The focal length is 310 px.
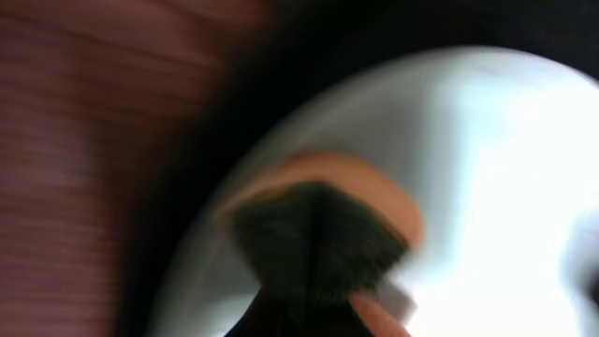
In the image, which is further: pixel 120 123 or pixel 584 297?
pixel 584 297

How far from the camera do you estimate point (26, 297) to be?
0.083 metres

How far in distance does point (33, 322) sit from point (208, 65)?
0.087 m

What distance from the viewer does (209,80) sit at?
8.6 centimetres

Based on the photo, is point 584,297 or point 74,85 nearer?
point 74,85

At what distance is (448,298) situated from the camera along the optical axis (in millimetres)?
119

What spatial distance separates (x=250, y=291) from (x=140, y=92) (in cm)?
6.8

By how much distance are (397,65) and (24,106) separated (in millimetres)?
104

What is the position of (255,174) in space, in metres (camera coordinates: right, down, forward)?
(-0.014, 0.002, 0.090)

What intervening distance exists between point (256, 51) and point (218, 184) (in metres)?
0.040

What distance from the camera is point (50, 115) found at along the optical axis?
77mm

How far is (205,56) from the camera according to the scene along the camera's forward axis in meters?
0.085

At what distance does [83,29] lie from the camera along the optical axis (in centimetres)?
7.6

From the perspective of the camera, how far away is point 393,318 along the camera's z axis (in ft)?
0.378

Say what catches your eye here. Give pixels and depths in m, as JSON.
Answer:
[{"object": "pale plate", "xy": [487, 168], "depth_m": 0.110}]

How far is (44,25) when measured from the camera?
74mm

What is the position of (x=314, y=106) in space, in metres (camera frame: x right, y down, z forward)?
(0.004, -0.019, 0.094)

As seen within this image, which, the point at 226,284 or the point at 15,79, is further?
the point at 226,284
